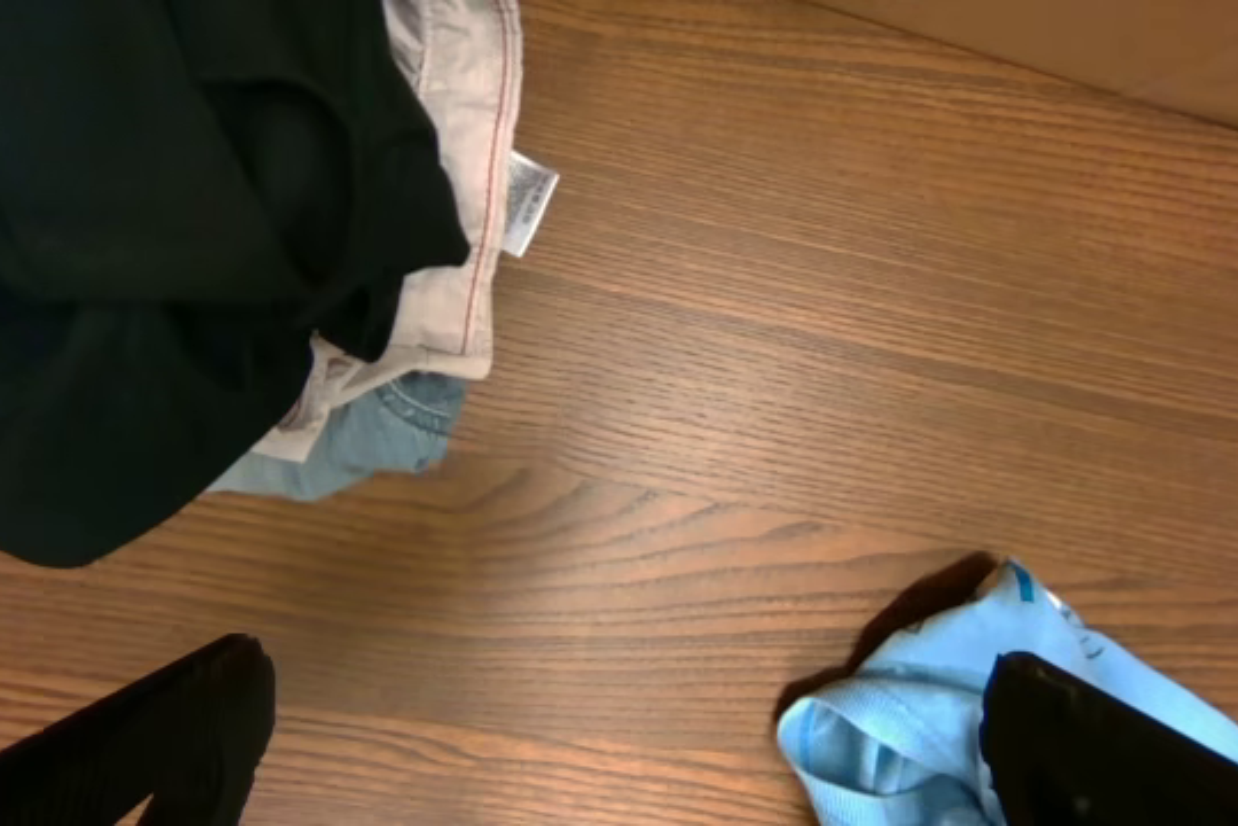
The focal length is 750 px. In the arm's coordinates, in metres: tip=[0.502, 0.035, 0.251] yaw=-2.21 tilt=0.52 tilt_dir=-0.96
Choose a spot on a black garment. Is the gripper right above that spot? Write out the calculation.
Black garment: at (106, 255)
Spot straight below the gripper: (530, 507)
Gap right in the image: about -0.115 m
Gap up in the image: about 0.075 m
Image right, in the arm's axes = (cos(yaw), sin(yaw)) = (cos(-2.21), sin(-2.21)) = (-0.597, -0.803)
Image up, in the arm's axes = (-sin(yaw), cos(yaw)) = (0.803, -0.597)
Move = gap right * image right + gap up * image up = -0.115 * (-0.597, -0.803) + 0.075 * (0.803, -0.597) = (0.129, 0.048) m
Target = tip + move = (0.502, 0.035) + (0.129, 0.048) = (0.631, 0.083) m
Distance to move = sqrt(0.129^2 + 0.048^2) = 0.138 m
Lined up (within 0.02 m)? 0.138 >= 0.02, so no
